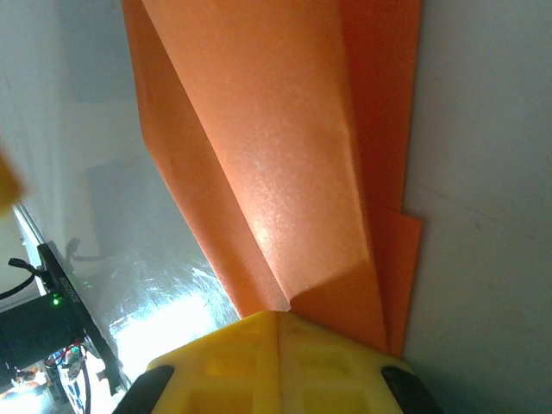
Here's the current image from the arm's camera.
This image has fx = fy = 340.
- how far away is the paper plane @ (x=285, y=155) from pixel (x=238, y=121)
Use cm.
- Roughly 1.5 cm in a straight line.
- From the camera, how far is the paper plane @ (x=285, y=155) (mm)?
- The camera is 70 mm from the paper plane @ (x=285, y=155).
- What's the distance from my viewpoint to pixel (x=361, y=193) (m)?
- Its depth is about 0.061 m.
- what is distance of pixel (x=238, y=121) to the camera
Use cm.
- Approximately 7.6 cm.
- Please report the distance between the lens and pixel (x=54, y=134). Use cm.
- 21.6 cm, roughly.
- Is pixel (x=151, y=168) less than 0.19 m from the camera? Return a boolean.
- true
